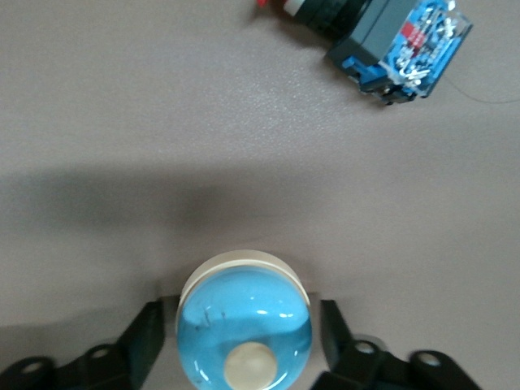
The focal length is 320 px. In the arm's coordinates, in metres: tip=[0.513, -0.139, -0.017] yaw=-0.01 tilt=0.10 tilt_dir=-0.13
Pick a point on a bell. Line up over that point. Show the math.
Bell: pixel (244, 324)
Where the gripper would land: (241, 310)
Error right in the picture ≈ 0.000 m
Error up in the picture ≈ 0.016 m, after correcting for the viewing angle (in raw pixels, the point is below the landing spot)
Picture right, in the arm's axes = (cos(yaw), sin(yaw)) = (cos(-0.01), sin(-0.01)) = (1.000, -0.010)
Picture up, in the arm's axes = (-sin(yaw), cos(yaw)) = (0.010, 1.000)
Move = error right × picture right + error up × picture up = 0.000 × (1.000, -0.010) + 0.016 × (0.010, 1.000) = (0.000, 0.016) m
Target = tip + move = (0.513, -0.139) + (0.000, 0.016) = (0.513, -0.123) m
Length of the move = √(0.000² + 0.016²) = 0.016 m
Lined up already (within 0.02 m)? 0.016 < 0.02, so yes
